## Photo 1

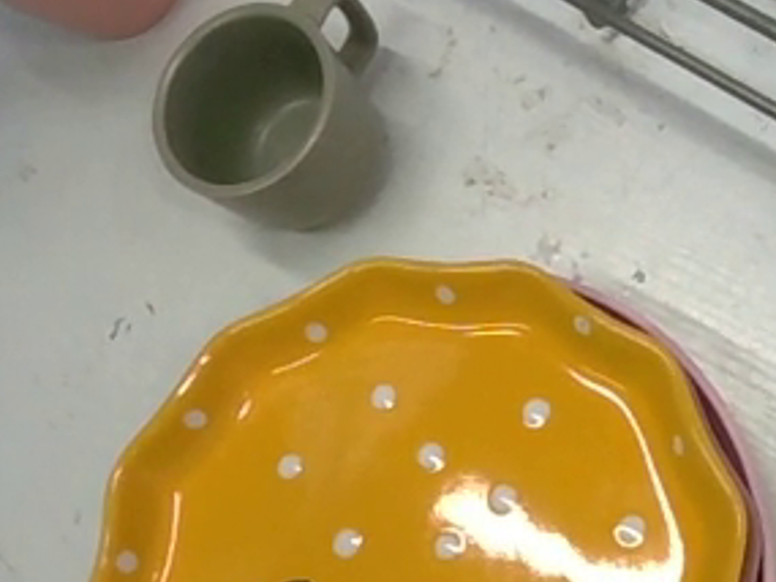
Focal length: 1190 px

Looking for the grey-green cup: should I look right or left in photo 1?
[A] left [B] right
A
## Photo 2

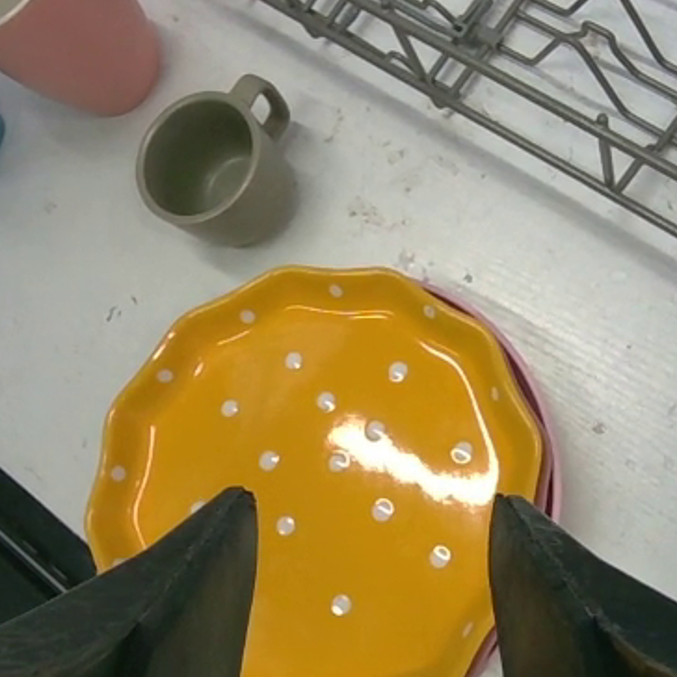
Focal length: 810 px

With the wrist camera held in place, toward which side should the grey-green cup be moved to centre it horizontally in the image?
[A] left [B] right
B
